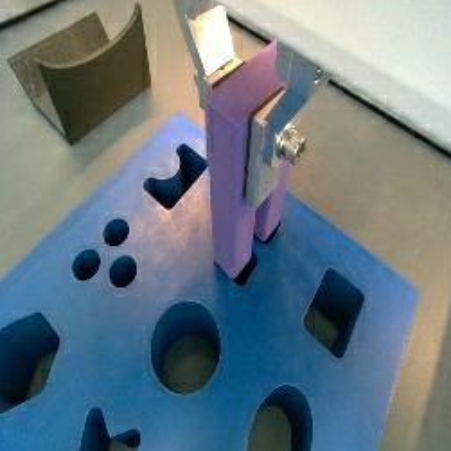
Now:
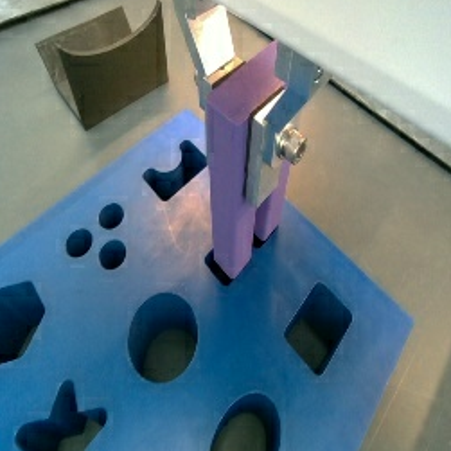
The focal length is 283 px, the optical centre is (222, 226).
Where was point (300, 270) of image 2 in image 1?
[310, 259]
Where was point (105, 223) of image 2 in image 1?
[110, 240]
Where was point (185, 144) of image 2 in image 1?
[182, 149]
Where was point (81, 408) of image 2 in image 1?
[112, 434]
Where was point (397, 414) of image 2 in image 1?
[408, 380]
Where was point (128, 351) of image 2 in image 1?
[152, 366]
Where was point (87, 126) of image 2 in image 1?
[72, 141]
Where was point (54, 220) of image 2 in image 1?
[57, 244]
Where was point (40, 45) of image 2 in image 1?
[13, 60]
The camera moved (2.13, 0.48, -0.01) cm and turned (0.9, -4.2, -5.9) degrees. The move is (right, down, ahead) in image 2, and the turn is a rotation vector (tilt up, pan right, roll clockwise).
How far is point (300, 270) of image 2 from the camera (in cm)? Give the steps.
Match in image 1: (310, 259)
Lens distortion: small, but non-square pixels can throw off triangulation
Estimated depth ~ 19.9 cm
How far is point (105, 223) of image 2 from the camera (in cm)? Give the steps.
Match in image 1: (110, 240)
Lens distortion: small
With the camera's turn undone = (110, 240) rotated by (-0.9, 4.2, 5.9) degrees = (132, 234)
Disparity in x = 132 - 105 = 27 px
Pixels from centre = 132 - 222 = -90 px
Depth = (focal length * move right - pixels from centre * move ahead) / disparity = (283 * 2.13 - (-90) * (-0.01)) / 27 = (602.79 - 0.9) / 27 = 601.89 / 27 = 22.3 cm
